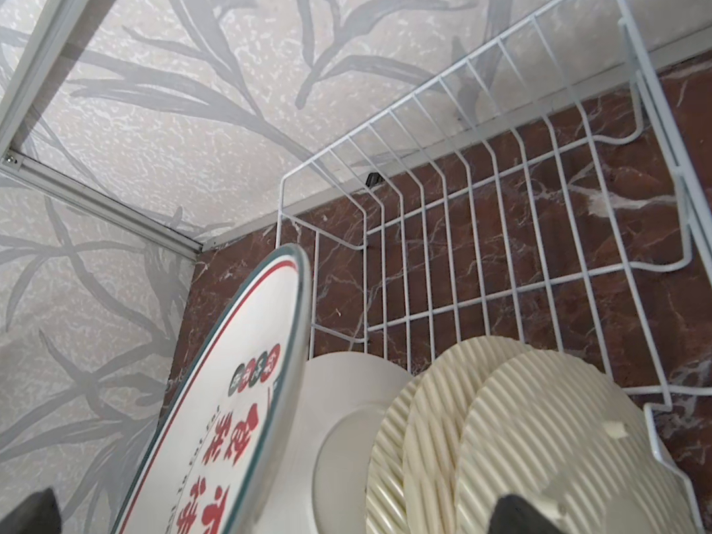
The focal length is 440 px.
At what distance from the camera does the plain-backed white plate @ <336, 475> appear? 31.7 centimetres.
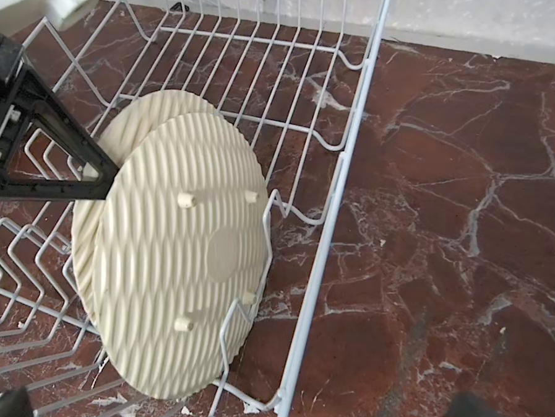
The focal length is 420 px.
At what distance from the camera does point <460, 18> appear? 49.7 centimetres.
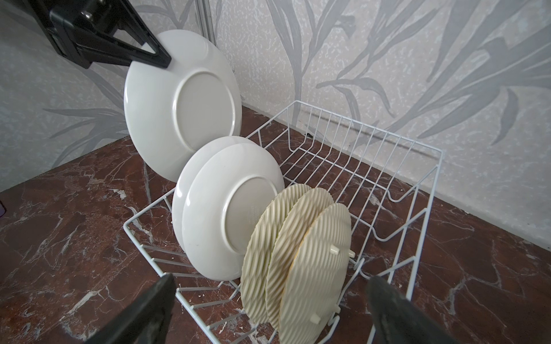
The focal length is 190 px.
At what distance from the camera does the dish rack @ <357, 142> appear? 55.0 centimetres.
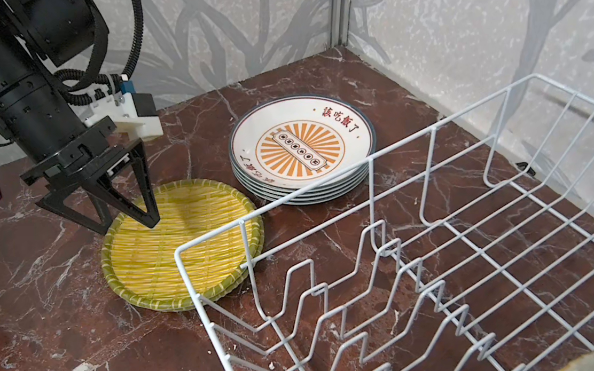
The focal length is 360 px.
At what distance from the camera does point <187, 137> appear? 59.0 centimetres.
